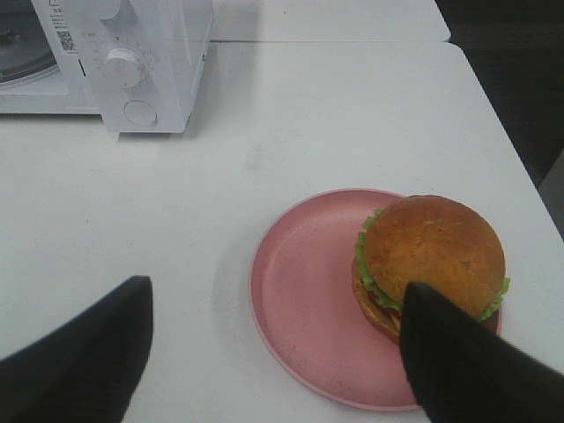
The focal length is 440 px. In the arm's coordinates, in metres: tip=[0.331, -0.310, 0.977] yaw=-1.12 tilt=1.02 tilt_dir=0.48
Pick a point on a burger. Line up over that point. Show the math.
Burger: pixel (430, 263)
Where the gripper would land: below the picture
Error right in the picture ≈ 0.100 m
Error up in the picture ≈ 0.099 m
Picture right, in the arm's axes = (cos(yaw), sin(yaw)) = (cos(-1.12), sin(-1.12)) = (0.436, -0.900)
Picture up, in the arm's axes = (-sin(yaw), cos(yaw)) = (0.900, 0.436)
Move = error right * picture right + error up * picture up = 0.100 * (0.436, -0.900) + 0.099 * (0.900, 0.436) = (0.133, -0.047) m
Target = tip + move = (0.331, -0.310) + (0.133, -0.047) = (0.464, -0.357) m
Distance to move = sqrt(0.133^2 + (-0.047)^2) = 0.141 m
Lined up before the move (within 0.02 m)? 0.141 >= 0.02, so no
